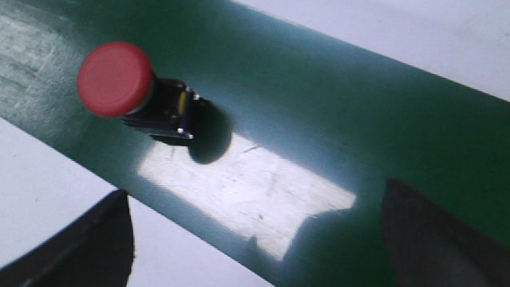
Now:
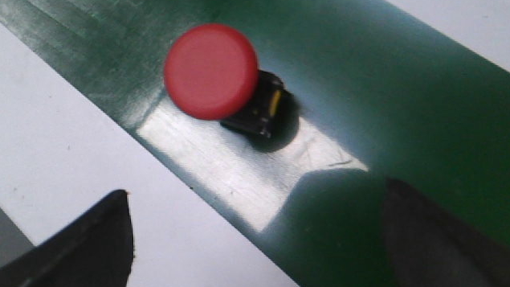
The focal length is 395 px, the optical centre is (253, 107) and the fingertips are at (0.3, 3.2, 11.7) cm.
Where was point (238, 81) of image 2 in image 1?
[136, 81]
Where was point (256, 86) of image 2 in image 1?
[153, 84]
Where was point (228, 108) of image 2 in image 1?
[129, 104]
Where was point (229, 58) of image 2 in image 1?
[127, 65]
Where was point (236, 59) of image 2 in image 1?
[132, 65]
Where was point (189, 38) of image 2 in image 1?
[94, 56]
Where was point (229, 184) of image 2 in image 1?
[163, 185]
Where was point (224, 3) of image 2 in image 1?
[141, 37]
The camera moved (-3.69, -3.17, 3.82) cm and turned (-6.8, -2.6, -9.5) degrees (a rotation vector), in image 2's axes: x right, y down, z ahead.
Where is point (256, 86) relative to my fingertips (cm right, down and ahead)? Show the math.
In image 1: (153, 84)
Lens distortion: small
Without the rotation = (153, 84) rotated by (6.8, 2.6, 9.5) degrees = (179, 22)
Shift in x = 179 - 256 = -77 px
Pixels from centre = 179 - 253 = -74 px
Depth = (focal length * move right - pixels from centre * move ahead) / shift = (395 * (-3.69) - (-74) * 3.82) / (-77) = (-1457.55 - (-282.68)) / (-77) = -1174.87 / (-77) = 15.3 cm
Right of the camera = (x - centre x) * depth / focal length = (256 - 253) * 15.3 / 395 = 0.1 cm
Down from the camera = (y - centre y) * depth / focal length = (86 - 107) * 15.3 / 395 = -0.8 cm
From the fingertips = (right, down, depth) - fingertips = (0.1, -0.8, 15.3) - (0.3, 3.2, 11.7) = (-0.2, -4.0, 3.6) cm
Would closing now pinch that exact spot? no
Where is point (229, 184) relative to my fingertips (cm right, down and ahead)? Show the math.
In image 1: (163, 185)
Lens distortion: small
Without the rotation = (163, 185) rotated by (6.8, 2.6, 9.5) degrees = (175, 123)
Shift in y = 123 - 184 = -61 px
Pixels from centre = 123 - 107 = 16 px
Depth = (focal length * move down - pixels from centre * move ahead) / shift = (395 * (-3.17) - 16 * 3.82) / (-61) = (-1252.15 - 61.12) / (-61) = -1313.27 / (-61) = 21.5 cm
Right of the camera = (x - centre x) * depth / focal length = (229 - 253) * 21.5 / 395 = -1.3 cm
Down from the camera = (y - centre y) * depth / focal length = (184 - 107) * 21.5 / 395 = 4.2 cm
From the fingertips = (right, down, depth) - fingertips = (-1.3, 4.2, 21.5) - (0.3, 3.2, 11.7) = (-1.6, 1.0, 9.8) cm
Would closing now pinch that exact spot? no
